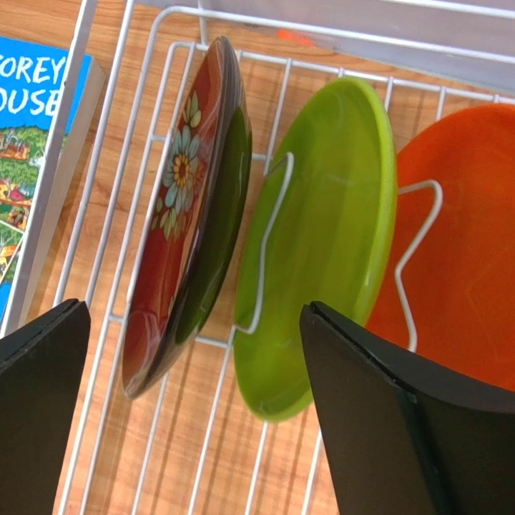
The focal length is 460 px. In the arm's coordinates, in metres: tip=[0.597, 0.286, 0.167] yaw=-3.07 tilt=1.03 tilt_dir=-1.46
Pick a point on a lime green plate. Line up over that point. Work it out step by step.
Lime green plate: at (330, 238)
Where the gripper would land: (192, 309)
Offset right in the image ≈ 0.051 m
Offset up in the image ≈ 0.026 m
Image right, in the arm's axes = (cos(yaw), sin(yaw)) = (cos(-3.07), sin(-3.07)) = (-0.997, -0.072)
Image up, in the arm's axes = (-sin(yaw), cos(yaw)) = (0.072, -0.997)
Move = offset right × image right + offset up × image up = 0.051 × (-0.997, -0.072) + 0.026 × (0.072, -0.997) = (-0.049, -0.030) m
Target = tip + move = (0.597, 0.286) + (-0.049, -0.030) = (0.548, 0.256) m
Length of the move = √((-0.049)² + (-0.030)²) = 0.057 m
Already lined up (within 0.02 m)? 0.057 ≥ 0.02, so no
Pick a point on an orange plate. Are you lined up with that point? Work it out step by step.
Orange plate: at (499, 274)
Where the gripper would land: (192, 309)
Offset right in the image ≈ 0.121 m
Offset up in the image ≈ 0.013 m
Image right, in the arm's axes = (cos(yaw), sin(yaw)) = (cos(-3.07), sin(-3.07)) = (-0.997, -0.072)
Image up, in the arm's axes = (-sin(yaw), cos(yaw)) = (0.072, -0.997)
Move = offset right × image right + offset up × image up = 0.121 × (-0.997, -0.072) + 0.013 × (0.072, -0.997) = (-0.120, -0.022) m
Target = tip + move = (0.597, 0.286) + (-0.120, -0.022) = (0.477, 0.264) m
Length of the move = √((-0.120)² + (-0.022)²) = 0.122 m
Lined up (within 0.02 m)? 0.122 ≥ 0.02, so no
